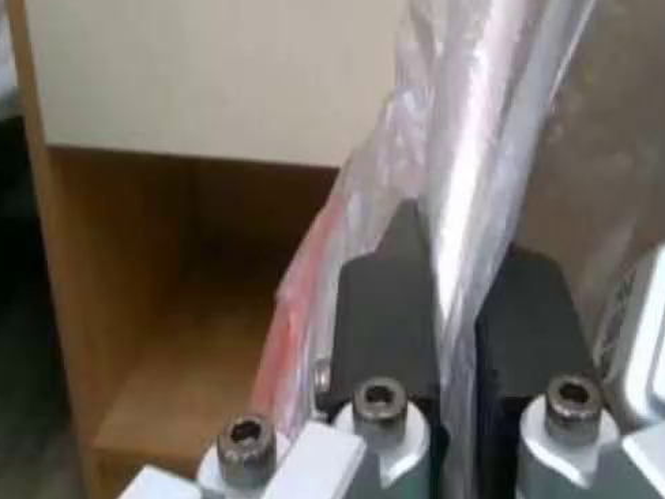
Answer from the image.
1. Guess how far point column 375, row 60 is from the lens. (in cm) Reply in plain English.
The depth of point column 375, row 60 is 41.4cm.
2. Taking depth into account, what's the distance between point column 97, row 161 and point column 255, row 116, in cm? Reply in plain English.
The estimated distance from point column 255, row 116 to point column 97, row 161 is 17.4cm.
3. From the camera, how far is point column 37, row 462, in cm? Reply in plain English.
Point column 37, row 462 appears at a camera distance of 66.7cm.
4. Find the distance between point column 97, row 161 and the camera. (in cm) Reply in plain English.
In camera coordinates, point column 97, row 161 has a depth of 54.6cm.
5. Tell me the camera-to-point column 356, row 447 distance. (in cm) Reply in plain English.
Point column 356, row 447 lies at roughly 8.4cm from the camera.
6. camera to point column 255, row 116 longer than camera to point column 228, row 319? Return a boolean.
False
